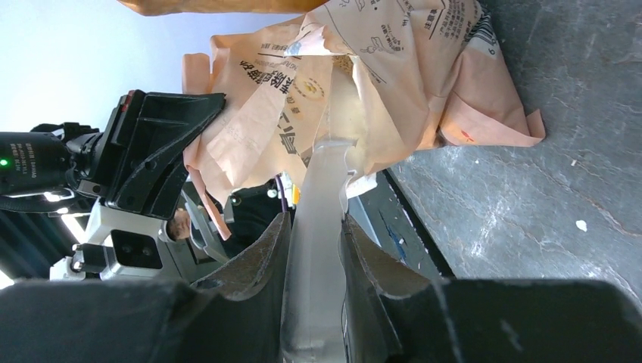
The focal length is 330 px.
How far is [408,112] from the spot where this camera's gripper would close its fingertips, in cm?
10.3

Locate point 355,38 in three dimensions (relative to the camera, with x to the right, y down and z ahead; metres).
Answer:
(0.022, -0.090, 0.205)

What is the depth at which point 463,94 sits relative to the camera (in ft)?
0.75

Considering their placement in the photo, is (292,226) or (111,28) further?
(111,28)

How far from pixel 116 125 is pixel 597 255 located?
0.35 meters

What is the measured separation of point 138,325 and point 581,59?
239mm

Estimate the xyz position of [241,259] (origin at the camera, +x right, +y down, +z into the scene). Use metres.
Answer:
(-0.022, 0.022, 0.093)

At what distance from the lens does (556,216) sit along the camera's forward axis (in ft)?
0.69

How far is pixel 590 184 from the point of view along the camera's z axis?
0.19m

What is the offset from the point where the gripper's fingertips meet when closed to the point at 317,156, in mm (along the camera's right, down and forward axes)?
(1, -31, 18)

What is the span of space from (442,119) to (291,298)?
19.1cm

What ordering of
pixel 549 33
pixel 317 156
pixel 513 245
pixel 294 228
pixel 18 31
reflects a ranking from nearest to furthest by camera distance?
1. pixel 294 228
2. pixel 317 156
3. pixel 549 33
4. pixel 513 245
5. pixel 18 31

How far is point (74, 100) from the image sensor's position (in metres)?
0.75

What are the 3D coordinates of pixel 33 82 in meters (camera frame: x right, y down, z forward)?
(-0.627, -0.218, 0.707)

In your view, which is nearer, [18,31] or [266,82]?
[266,82]

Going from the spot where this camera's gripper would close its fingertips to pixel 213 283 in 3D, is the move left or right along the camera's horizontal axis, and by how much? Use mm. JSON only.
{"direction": "left", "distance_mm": 21}

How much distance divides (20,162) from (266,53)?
225 millimetres

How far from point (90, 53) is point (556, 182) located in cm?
85.6

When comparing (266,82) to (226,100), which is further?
(226,100)

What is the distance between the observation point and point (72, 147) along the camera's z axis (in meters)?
0.32

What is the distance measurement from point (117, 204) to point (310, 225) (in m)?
0.20

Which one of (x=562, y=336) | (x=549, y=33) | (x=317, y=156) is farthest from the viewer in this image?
(x=549, y=33)

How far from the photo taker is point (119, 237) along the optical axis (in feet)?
0.90

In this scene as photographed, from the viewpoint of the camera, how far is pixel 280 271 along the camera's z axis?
0.334 ft

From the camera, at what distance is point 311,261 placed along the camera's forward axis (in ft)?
0.42

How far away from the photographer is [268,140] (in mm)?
211

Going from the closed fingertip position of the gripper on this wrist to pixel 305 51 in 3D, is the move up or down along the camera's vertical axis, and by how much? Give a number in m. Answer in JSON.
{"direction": "up", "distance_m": 0.098}
